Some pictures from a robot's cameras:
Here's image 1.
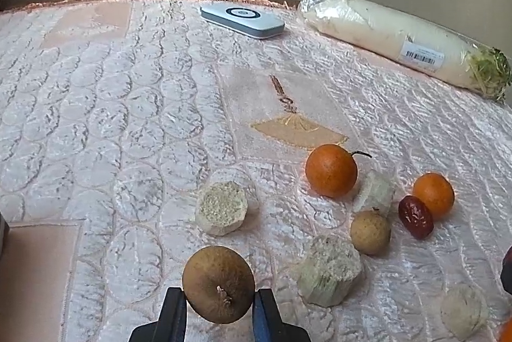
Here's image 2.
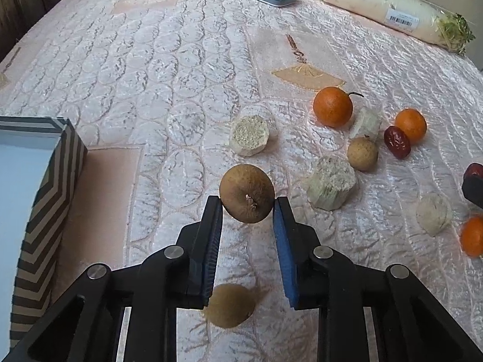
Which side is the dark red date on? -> Right.
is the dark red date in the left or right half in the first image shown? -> Right.
